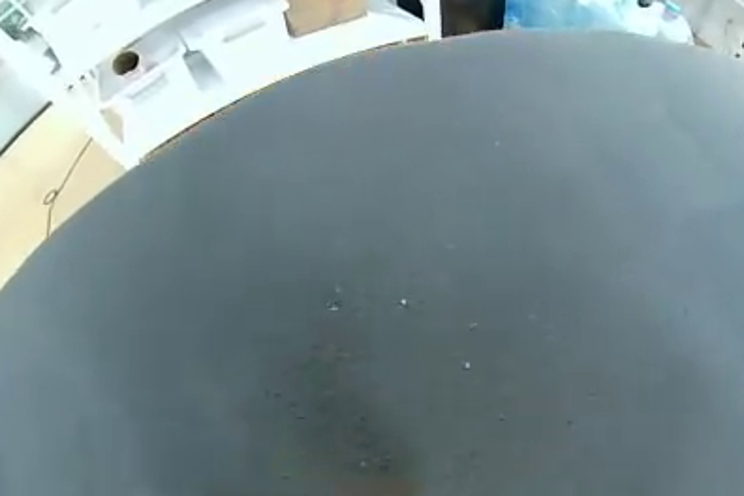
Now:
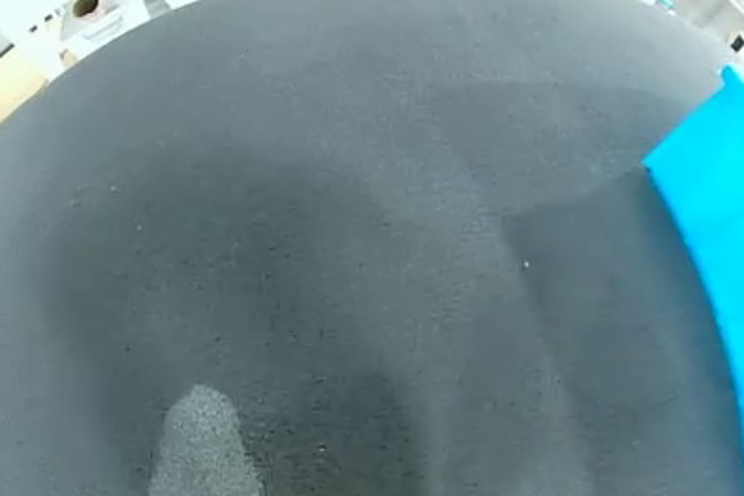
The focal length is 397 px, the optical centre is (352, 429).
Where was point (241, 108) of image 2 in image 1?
[533, 217]
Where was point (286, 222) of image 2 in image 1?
[625, 374]
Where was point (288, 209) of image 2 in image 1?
[623, 359]
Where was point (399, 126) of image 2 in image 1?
[675, 263]
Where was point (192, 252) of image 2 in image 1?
[544, 404]
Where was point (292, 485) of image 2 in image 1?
out of view
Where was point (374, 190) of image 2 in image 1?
[678, 339]
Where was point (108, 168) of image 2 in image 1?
[378, 267]
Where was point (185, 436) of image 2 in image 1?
out of view
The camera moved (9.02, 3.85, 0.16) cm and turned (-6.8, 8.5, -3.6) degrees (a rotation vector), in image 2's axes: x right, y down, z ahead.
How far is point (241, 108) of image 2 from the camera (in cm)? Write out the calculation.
Same point in image 1: (533, 217)
Lens distortion: too large to triangulate
Depth by eye ≈ 10.6 cm
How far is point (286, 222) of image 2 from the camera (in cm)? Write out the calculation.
Same point in image 1: (625, 374)
Lens distortion: too large to triangulate
Depth by eye ≈ 10.8 cm
